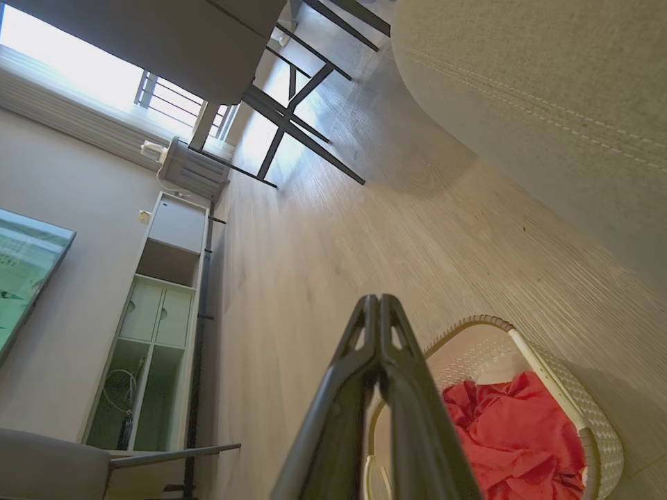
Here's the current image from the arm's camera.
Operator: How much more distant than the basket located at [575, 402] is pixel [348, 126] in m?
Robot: 1.069 meters
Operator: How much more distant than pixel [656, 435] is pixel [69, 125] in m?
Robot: 3.110 meters
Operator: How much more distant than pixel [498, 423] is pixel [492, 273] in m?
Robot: 0.161 meters
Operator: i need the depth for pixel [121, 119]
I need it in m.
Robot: 3.477 meters
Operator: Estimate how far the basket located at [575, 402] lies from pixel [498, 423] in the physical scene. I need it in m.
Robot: 0.137 meters
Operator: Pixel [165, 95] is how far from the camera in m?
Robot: 3.607 meters
